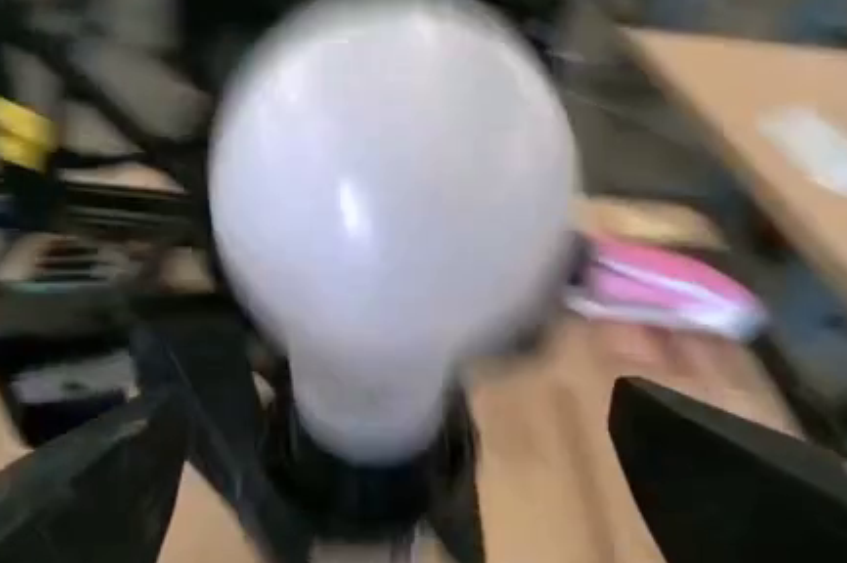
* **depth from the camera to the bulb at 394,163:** 92 mm.
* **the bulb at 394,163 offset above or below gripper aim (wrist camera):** 42 mm up.
